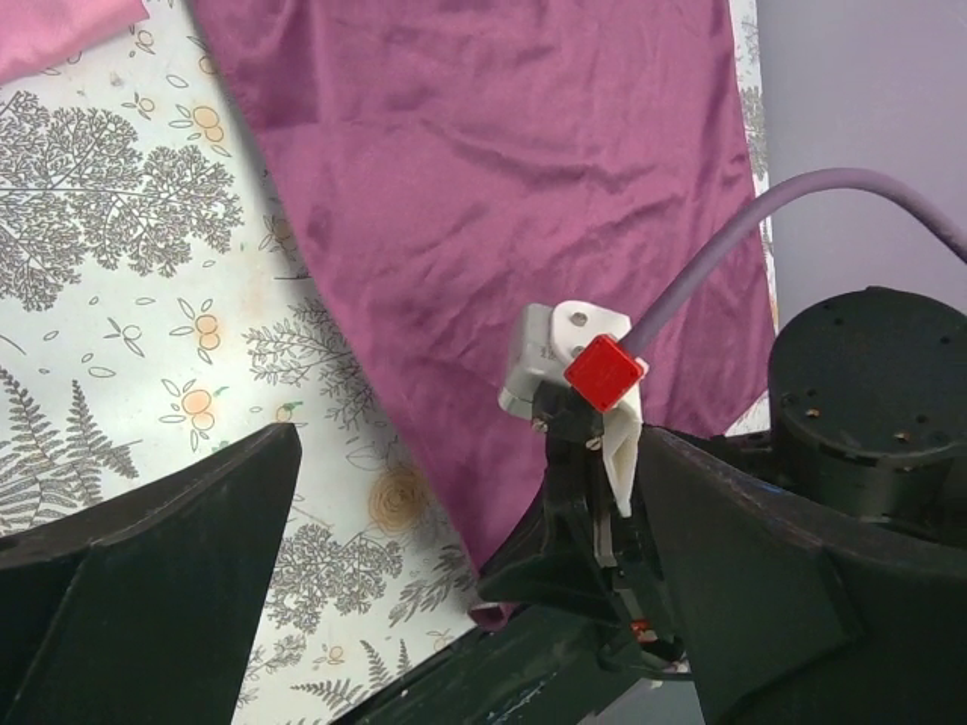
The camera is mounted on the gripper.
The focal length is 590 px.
**Question:** Looking down from my wrist, is the cloth at (41, 30) off to my left?
**Answer:** Yes

**Question:** What is the projected distance from the fingertips to the cloth at (41, 30) along the approach direction (mm)?
**Answer:** About 162 mm

